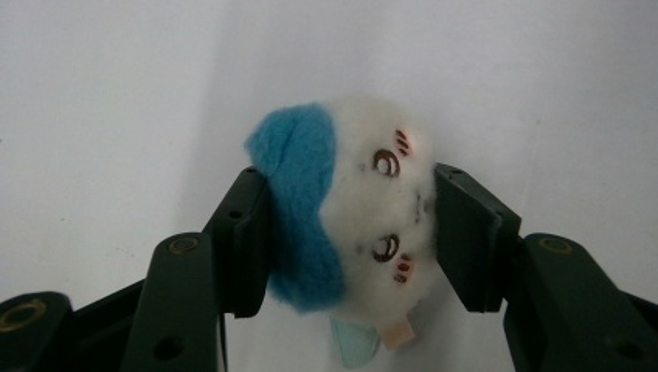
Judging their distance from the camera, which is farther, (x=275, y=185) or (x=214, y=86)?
(x=214, y=86)

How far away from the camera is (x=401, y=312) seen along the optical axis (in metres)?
0.085

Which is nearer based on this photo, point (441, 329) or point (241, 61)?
point (441, 329)

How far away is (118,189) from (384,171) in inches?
4.65

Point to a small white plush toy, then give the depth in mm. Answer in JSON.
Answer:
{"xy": [365, 210], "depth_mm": 73}

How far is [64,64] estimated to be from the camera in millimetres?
149

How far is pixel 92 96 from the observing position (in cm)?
14.5

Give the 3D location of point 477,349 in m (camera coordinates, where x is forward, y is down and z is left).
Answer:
(0.112, 0.055, -0.049)

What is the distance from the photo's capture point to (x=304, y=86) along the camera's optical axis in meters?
0.129

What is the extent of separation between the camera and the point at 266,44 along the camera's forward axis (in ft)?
0.437

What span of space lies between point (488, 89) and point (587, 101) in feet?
0.105

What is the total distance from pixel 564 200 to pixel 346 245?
84mm

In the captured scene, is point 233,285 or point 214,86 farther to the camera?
point 214,86

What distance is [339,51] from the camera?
128mm

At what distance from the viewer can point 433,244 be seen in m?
0.086

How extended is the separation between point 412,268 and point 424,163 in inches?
1.02

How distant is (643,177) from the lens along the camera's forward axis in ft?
0.353

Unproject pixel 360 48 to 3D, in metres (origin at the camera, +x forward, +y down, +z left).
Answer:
(0.127, -0.052, -0.012)
